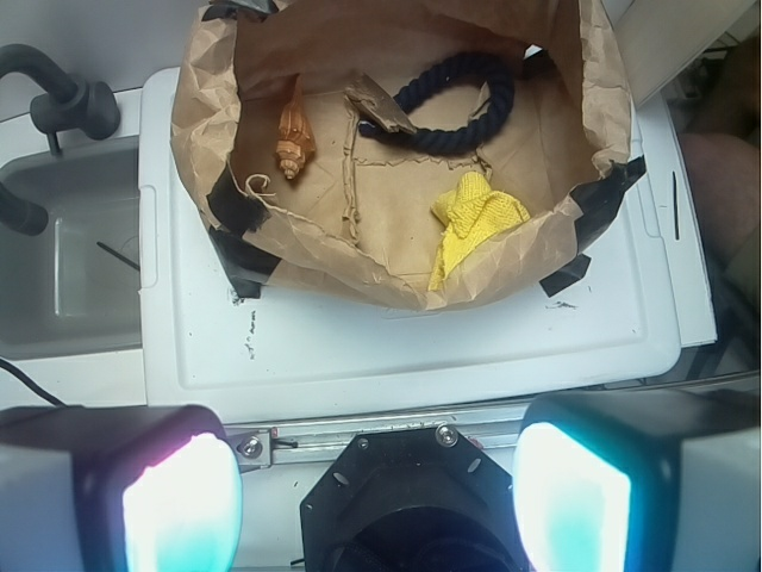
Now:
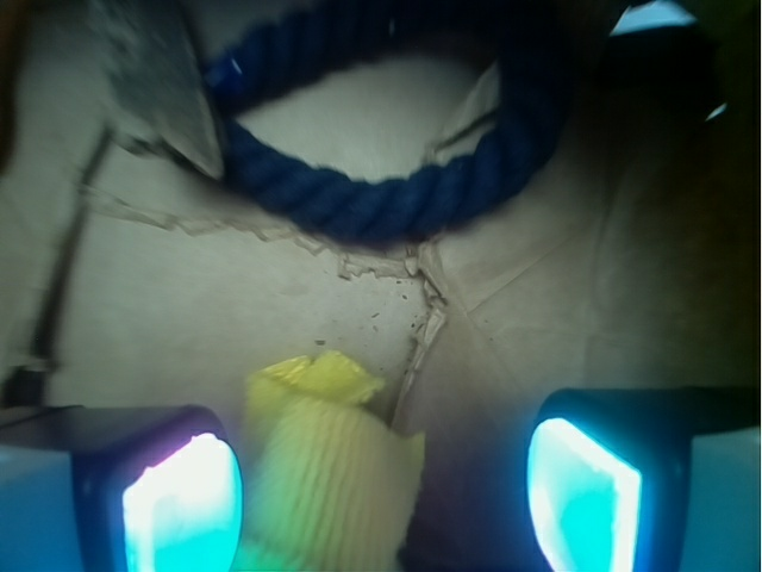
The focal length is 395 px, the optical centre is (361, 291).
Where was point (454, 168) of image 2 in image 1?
[482, 118]
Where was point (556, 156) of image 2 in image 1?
[516, 109]
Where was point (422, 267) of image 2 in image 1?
[479, 156]
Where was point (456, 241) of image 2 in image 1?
[488, 146]
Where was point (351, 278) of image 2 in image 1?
[453, 169]
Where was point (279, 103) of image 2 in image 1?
[411, 114]
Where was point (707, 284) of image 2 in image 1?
[582, 135]
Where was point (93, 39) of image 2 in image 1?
[334, 104]
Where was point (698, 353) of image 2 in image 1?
[587, 160]
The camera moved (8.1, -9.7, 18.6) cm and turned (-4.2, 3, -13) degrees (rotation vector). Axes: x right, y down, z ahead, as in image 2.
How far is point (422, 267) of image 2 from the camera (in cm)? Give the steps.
Same point in image 1: (479, 156)
Lens distortion: small
With the camera's turn undone = (479, 156) rotated by (4.2, -3, 13) degrees = (490, 154)
Disparity in y = 154 - 267 = -113 px
Pixels from centre = 154 - 291 = -137 px
Depth = (focal length × move down - pixels from centre × move ahead) / disparity = (395 × (-9.7) - (-137) × 18.6) / (-113) = (-3831.5 - (-2548.2)) / (-113) = -1283.3 / (-113) = 11.4 cm
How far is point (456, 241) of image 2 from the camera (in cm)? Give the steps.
Same point in image 1: (488, 146)
Lens distortion: small
With the camera's turn undone = (488, 146) rotated by (4.2, -3, 13) degrees = (502, 146)
Disparity in y = 146 - 241 = -95 px
Pixels from centre = 146 - 291 = -145 px
Depth = (focal length × move down - pixels from centre × move ahead) / disparity = (395 × (-9.7) - (-145) × 18.6) / (-95) = (-3831.5 - (-2697)) / (-95) = -1134.5 / (-95) = 11.9 cm
